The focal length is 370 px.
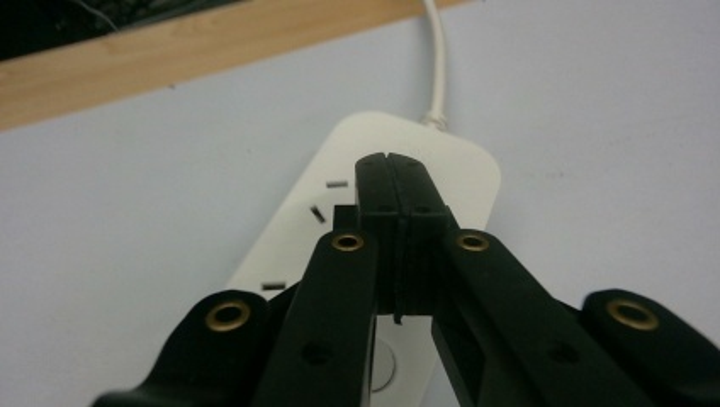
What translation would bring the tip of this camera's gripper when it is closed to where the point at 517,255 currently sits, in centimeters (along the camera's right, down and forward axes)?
(5.6, 2.0, 4.2)

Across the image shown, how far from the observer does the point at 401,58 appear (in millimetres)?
219

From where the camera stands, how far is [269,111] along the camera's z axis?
0.202m

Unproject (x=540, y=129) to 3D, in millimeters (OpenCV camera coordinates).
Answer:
(92, -38, 187)

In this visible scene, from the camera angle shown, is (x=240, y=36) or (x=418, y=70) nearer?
(x=418, y=70)

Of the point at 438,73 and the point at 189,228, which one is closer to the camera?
the point at 189,228

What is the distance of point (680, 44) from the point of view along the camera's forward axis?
0.704 feet

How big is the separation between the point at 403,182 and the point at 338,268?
0.036m

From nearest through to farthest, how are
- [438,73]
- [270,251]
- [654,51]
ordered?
1. [270,251]
2. [438,73]
3. [654,51]

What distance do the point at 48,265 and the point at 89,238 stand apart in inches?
0.74

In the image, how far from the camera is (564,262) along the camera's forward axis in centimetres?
15.1

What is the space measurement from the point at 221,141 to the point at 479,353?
17.1cm

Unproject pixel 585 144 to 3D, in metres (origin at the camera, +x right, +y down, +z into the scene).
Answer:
(0.111, -0.029, 0.181)

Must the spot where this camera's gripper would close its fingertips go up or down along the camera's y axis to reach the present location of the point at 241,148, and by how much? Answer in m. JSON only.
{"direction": "up", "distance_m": 0.031}

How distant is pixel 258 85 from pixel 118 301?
132mm

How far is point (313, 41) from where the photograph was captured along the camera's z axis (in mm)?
249

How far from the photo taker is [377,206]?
84mm

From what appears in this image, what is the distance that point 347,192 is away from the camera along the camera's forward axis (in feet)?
0.449

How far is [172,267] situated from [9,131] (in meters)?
0.141

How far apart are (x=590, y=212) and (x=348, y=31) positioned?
187 mm

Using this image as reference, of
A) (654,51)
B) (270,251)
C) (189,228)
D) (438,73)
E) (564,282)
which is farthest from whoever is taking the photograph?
(654,51)

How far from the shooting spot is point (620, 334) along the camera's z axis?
55 millimetres

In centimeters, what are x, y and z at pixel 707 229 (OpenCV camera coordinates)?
(14.7, 1.1, 15.5)

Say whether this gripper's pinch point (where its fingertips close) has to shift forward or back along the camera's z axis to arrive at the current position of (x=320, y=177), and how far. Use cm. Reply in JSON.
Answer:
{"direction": "forward", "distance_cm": 2.9}

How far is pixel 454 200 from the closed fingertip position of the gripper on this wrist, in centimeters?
3.2

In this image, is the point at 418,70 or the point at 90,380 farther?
the point at 418,70

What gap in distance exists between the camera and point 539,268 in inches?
5.92
